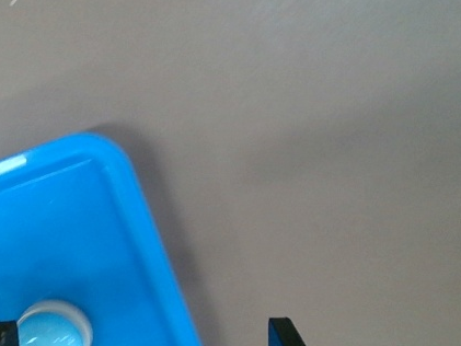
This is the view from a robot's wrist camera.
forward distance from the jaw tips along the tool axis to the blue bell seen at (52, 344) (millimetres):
151
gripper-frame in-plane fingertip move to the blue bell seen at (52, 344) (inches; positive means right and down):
[-3.1, 3.6]
